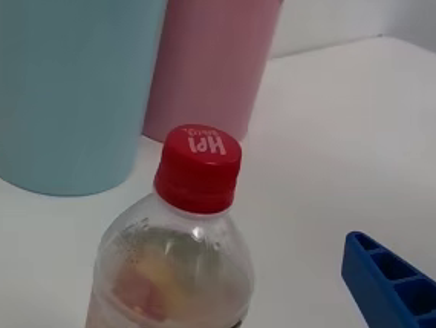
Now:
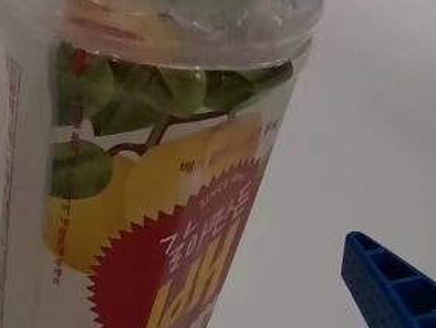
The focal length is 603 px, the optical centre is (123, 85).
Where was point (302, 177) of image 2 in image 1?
[254, 302]
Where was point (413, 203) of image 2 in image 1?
[331, 315]
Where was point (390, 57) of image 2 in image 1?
[314, 183]
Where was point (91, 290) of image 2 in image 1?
out of view
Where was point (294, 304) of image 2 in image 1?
out of view
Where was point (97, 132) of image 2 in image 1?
out of view
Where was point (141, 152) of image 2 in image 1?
out of view
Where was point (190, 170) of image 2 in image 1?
out of view
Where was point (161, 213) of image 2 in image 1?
out of view
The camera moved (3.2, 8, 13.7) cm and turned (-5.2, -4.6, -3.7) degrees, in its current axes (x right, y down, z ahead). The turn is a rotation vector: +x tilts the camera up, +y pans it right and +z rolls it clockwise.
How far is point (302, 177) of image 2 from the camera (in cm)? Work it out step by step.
In image 1: (254, 302)
Lens distortion: small
Without the rotation = (254, 302) rotated by (5.2, 4.6, 3.7) degrees = (289, 255)
Disparity in y = 255 - 177 = 78 px
Pixels from centre = 255 - 85 = 170 px
Depth = (focal length · move down - pixels from centre · move ahead) / disparity = (603 · 8 - 170 · 13.7) / 78 = (4824 - 2329) / 78 = 2495 / 78 = 32.0 cm
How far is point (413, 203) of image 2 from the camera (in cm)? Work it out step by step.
In image 1: (331, 315)
Lens distortion: small
Without the rotation = (331, 315) rotated by (5.2, 4.6, 3.7) degrees = (366, 274)
Disparity in y = 274 - 203 = 71 px
Pixels from centre = 274 - 85 = 189 px
Depth = (focal length · move down - pixels from centre · move ahead) / disparity = (603 · 8 - 189 · 13.7) / 71 = (4824 - 2589.3) / 71 = 2234.7 / 71 = 31.5 cm
